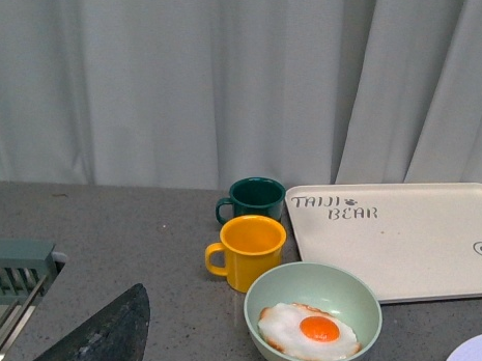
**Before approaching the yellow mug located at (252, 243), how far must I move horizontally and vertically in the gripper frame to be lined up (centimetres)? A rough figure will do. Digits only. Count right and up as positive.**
-4, -21

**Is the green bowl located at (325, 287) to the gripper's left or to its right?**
right

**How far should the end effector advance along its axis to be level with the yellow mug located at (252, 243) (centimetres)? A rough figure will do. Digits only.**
35

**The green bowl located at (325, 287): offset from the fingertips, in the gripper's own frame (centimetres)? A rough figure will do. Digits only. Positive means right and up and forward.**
4, -22, 28

